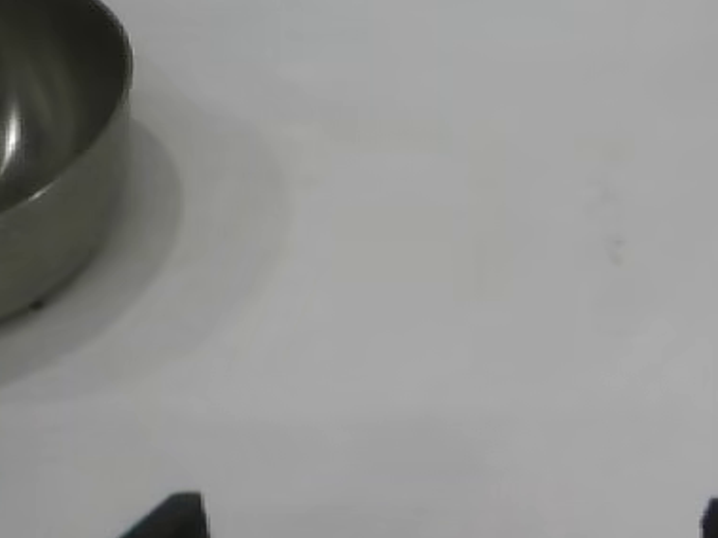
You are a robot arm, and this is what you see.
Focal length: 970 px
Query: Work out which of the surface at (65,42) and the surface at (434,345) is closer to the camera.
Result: the surface at (434,345)
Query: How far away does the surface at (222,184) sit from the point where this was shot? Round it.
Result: 48 cm
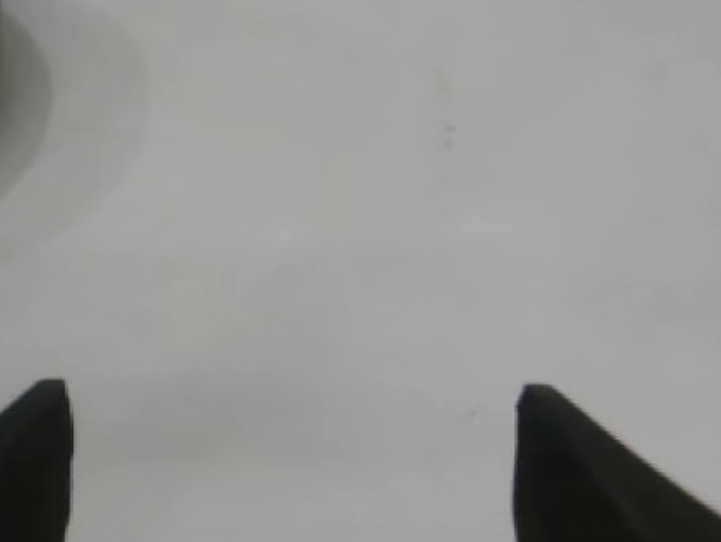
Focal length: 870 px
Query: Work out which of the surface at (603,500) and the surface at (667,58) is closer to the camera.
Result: the surface at (603,500)
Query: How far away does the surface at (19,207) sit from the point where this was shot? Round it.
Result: 39 cm
